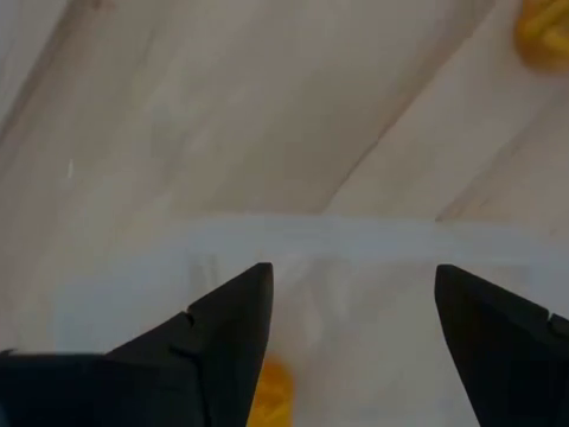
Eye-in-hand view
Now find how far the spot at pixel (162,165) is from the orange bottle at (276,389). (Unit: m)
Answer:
0.129
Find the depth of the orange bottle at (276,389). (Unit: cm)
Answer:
20.3
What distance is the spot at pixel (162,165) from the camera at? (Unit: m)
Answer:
0.189
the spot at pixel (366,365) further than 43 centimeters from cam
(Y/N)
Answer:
N
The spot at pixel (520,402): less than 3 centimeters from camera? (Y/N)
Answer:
N
